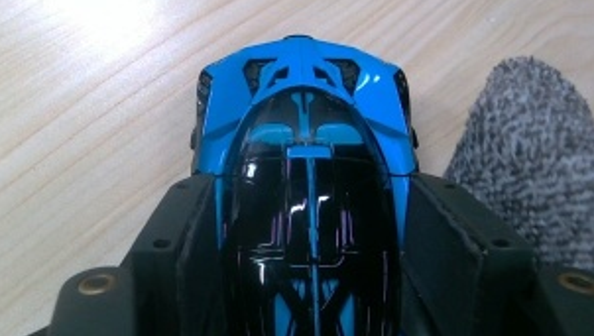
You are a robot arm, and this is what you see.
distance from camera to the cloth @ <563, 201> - 3.4 in
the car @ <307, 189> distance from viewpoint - 3.5 in
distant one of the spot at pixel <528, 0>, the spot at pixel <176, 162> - the spot at pixel <528, 0>
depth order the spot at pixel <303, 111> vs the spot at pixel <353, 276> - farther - the spot at pixel <303, 111>
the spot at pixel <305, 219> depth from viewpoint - 3.4 in
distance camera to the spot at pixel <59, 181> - 5.5 in
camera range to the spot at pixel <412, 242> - 3.7 in
